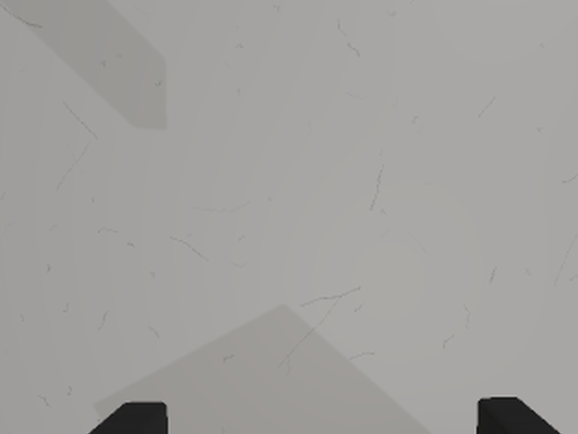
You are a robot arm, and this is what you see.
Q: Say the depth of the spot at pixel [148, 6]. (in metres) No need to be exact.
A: 0.19 metres
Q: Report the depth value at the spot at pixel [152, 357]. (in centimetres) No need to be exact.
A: 19 centimetres
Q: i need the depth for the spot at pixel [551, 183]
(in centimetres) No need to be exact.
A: 17 centimetres
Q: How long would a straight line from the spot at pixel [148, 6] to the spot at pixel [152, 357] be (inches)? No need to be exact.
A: 5 inches
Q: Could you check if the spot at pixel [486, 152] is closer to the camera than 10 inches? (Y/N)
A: Y
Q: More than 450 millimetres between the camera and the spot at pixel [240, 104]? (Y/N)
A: N
